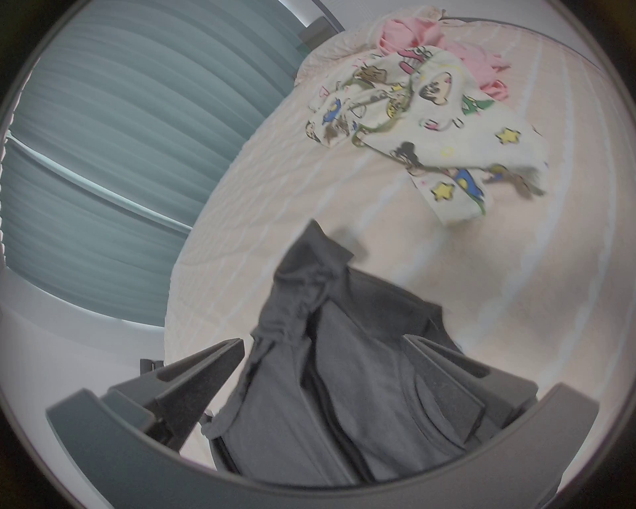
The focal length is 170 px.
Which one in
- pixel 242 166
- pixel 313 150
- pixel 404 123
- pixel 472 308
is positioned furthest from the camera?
pixel 242 166

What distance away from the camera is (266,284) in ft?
0.868

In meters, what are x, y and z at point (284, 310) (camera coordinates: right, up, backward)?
(-0.032, -0.054, -0.162)

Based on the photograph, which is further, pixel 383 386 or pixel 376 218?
pixel 376 218

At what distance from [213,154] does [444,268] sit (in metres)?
1.428

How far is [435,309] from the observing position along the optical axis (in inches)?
4.44

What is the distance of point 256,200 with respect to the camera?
396 mm

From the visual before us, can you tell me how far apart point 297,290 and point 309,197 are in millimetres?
164

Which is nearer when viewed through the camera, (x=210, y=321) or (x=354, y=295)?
(x=354, y=295)

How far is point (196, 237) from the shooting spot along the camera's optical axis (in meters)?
0.762

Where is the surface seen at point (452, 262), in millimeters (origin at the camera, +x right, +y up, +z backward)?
(116, -7, -123)

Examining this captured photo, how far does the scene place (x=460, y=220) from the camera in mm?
121

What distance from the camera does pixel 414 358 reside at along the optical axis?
7.4 cm

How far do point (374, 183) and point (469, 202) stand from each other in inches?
4.41

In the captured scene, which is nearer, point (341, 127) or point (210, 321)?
point (341, 127)

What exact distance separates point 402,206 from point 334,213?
90 mm

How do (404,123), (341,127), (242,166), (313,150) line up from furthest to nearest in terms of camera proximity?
(242,166) > (313,150) > (341,127) > (404,123)

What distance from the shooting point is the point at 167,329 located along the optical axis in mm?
711

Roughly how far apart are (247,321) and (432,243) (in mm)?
285

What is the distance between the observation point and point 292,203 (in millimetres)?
292

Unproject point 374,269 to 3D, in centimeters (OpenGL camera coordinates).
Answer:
(5.7, -1.5, -16.6)

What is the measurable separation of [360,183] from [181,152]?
4.413ft

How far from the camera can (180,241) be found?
4.122 ft
